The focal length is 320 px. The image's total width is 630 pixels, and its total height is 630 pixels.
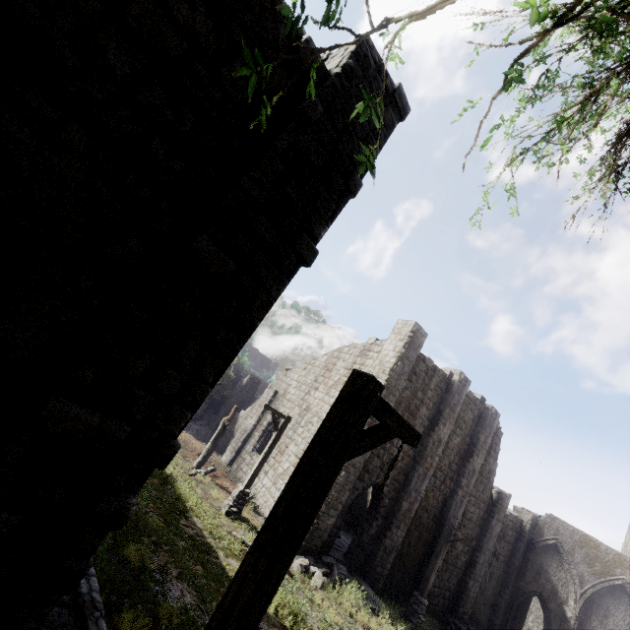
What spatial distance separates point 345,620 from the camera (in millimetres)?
10891

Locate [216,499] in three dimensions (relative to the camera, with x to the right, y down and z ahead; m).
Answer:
(-4.47, 8.35, 14.24)

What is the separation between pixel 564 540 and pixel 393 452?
18114 mm

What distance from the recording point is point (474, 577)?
66.9ft

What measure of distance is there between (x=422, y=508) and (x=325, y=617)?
10038 millimetres

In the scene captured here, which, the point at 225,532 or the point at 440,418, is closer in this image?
the point at 225,532

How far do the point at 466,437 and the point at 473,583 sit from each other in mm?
9580

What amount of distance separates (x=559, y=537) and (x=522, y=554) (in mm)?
3059

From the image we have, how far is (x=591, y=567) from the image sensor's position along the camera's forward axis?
22.2m

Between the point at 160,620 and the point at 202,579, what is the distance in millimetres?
2120

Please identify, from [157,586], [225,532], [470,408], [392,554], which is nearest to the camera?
[157,586]

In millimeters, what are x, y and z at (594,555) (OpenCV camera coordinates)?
(19892, 17156, 22453)

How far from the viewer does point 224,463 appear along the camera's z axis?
2175 cm

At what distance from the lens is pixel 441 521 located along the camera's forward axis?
18.8 m

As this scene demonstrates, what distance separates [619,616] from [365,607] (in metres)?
22.1

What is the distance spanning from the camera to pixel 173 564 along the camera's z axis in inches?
327

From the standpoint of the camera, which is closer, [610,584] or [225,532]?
[225,532]

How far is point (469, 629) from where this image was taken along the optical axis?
19203mm

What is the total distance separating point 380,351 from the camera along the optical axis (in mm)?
17859

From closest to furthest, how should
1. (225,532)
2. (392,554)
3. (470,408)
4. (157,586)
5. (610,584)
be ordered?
(157,586), (225,532), (392,554), (470,408), (610,584)

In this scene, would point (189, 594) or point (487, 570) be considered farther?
point (487, 570)

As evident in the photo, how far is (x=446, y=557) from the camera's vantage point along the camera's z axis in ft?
63.8

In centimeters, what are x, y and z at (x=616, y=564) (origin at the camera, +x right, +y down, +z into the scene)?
(2106, 1742, 2198)
